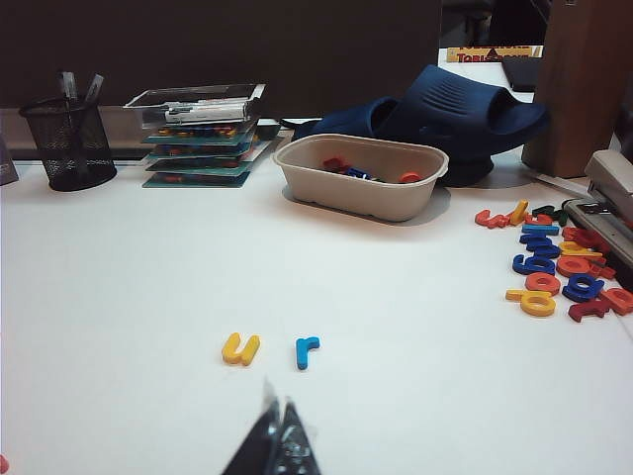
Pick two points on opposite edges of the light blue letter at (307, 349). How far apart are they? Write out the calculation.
Actual size ≈ 2.0 cm
Endpoints: (307, 338), (307, 366)
Size in pixels = 366 − 338 = 28 px
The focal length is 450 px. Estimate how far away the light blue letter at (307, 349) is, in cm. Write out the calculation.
Depth = focal length × actual size ÷ size in pixels = 450 × 2.0 ÷ 28 = 32.1 cm
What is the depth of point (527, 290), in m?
0.349
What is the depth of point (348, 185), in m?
0.451
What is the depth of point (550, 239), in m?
0.407
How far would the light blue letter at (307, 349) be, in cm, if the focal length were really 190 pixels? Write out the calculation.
Depth = focal length × actual size ÷ size in pixels = 190 × 2.0 ÷ 28 = 13.6 cm
